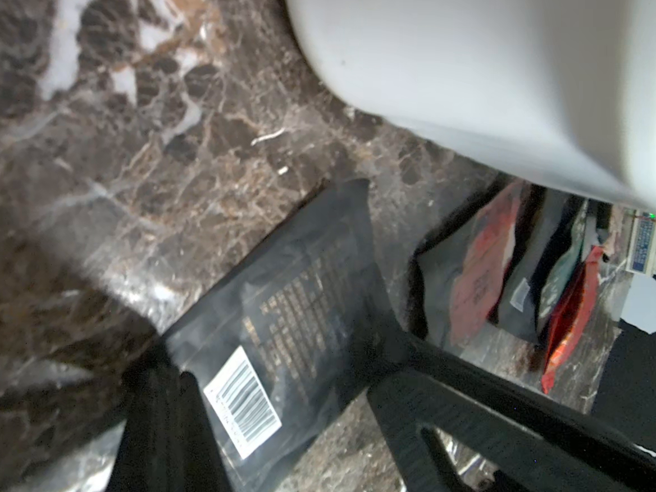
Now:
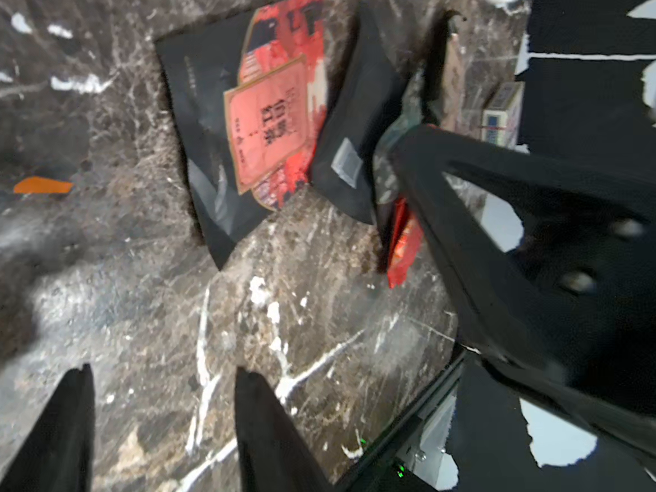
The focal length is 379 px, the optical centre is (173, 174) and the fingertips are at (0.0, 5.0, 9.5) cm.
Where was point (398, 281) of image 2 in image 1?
[549, 380]
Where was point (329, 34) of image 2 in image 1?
[519, 199]
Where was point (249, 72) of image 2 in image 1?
[470, 259]
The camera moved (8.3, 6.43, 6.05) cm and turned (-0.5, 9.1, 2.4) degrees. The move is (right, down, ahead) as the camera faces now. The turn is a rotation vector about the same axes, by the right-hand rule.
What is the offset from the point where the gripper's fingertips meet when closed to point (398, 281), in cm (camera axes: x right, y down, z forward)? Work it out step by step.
Match in image 1: (549, 380)
Lens distortion: small, but non-square pixels can throw off triangulation
Estimated depth ~ 27.7 cm
Right of the camera ~ 16.5 cm
Down from the camera ~ 7.3 cm
From the fingertips = (right, down, depth) - fingertips = (16.5, 7.3, 27.7) - (0.0, 5.0, 9.5) = (16.5, 2.3, 18.2) cm
Between the fingers? no
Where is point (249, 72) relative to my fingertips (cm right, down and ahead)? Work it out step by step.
Match in image 1: (470, 259)
Lens distortion: small
Corrected for the turn = (470, 259) rotated by (0.5, -9.1, -2.4) degrees = (385, 237)
Disparity in y = 237 - 72 = 165 px
Pixels from centre = 237 - 174 = 63 px
Depth = (focal length * move down - pixels from centre * move ahead) / disparity = (379 * 6.43 - 63 * 6.05) / 165 = (2436.97 - 381.15) / 165 = 2055.82 / 165 = 12.5 cm
Right of the camera ~ 2.5 cm
Down from the camera ~ -3.2 cm
From the fingertips = (right, down, depth) - fingertips = (2.5, -3.2, 12.5) - (0.0, 5.0, 9.5) = (2.5, -8.2, 3.0) cm
Between the fingers? no
